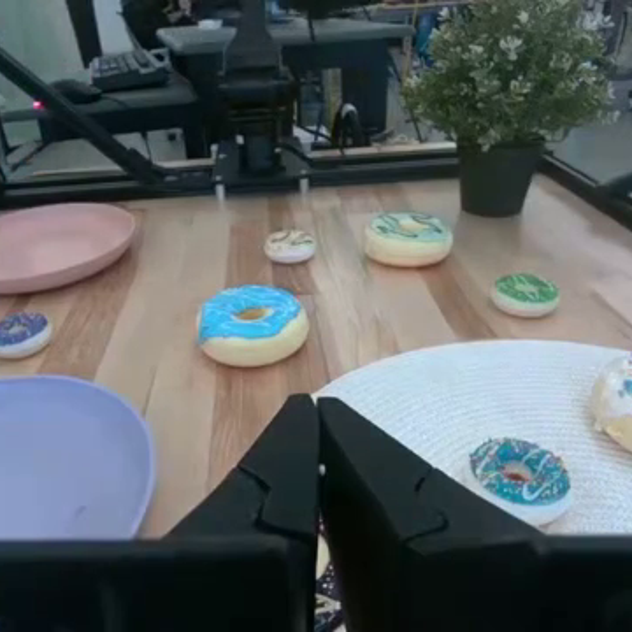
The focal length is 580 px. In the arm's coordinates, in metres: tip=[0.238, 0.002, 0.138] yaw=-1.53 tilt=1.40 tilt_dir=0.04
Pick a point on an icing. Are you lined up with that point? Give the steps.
Icing: at (248, 313)
Going straight down, the gripper lands: below the image
Gap right in the image ≈ -0.021 m
Gap up in the image ≈ 0.286 m
Image right, in the arm's axes = (cos(yaw), sin(yaw)) = (cos(-1.53), sin(-1.53)) = (0.041, -0.999)
Image up, in the arm's axes = (-sin(yaw), cos(yaw)) = (0.999, 0.041)
Move = gap right × image right + gap up × image up = -0.021 × (0.041, -0.999) + 0.286 × (0.999, 0.041) = (0.285, 0.033) m
Goal = tip + move = (0.238, 0.002) + (0.285, 0.033) = (0.523, 0.035) m
Length of the move = √(0.285² + 0.033²) = 0.287 m
Lined up (within 0.02 m)? 0.287 ≥ 0.02, so no
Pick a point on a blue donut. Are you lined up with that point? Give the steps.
Blue donut: at (21, 325)
Going straight down, the gripper lands: below the image
Gap right in the image ≈ -0.202 m
Gap up in the image ≈ 0.305 m
Image right, in the arm's axes = (cos(yaw), sin(yaw)) = (cos(-1.53), sin(-1.53)) = (0.041, -0.999)
Image up, in the arm's axes = (-sin(yaw), cos(yaw)) = (0.999, 0.041)
Move = gap right × image right + gap up × image up = -0.202 × (0.041, -0.999) + 0.305 × (0.999, 0.041) = (0.296, 0.214) m
Goal = tip + move = (0.238, 0.002) + (0.296, 0.214) = (0.534, 0.216) m
Length of the move = √(0.296² + 0.214²) = 0.365 m
Lined up (within 0.02 m)? 0.365 ≥ 0.02, so no
